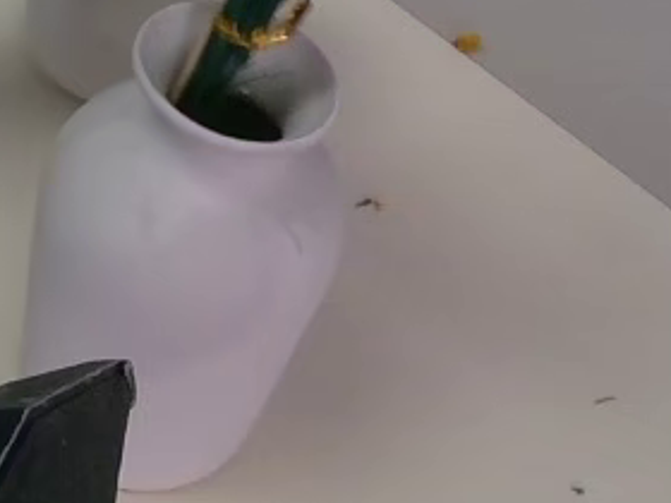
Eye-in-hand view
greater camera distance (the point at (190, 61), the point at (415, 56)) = point at (415, 56)
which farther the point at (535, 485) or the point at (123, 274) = point at (535, 485)
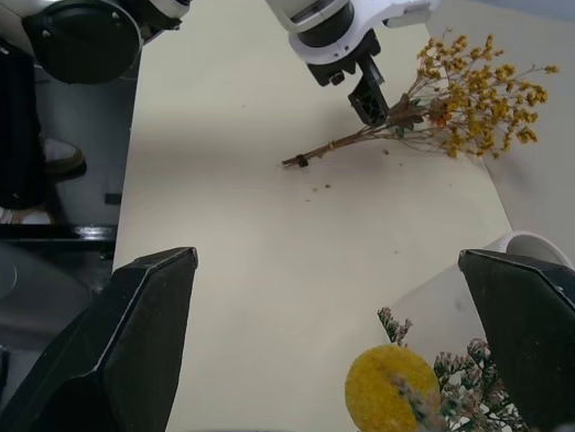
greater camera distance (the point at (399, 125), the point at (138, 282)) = point at (399, 125)
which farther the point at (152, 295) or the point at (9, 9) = point at (9, 9)
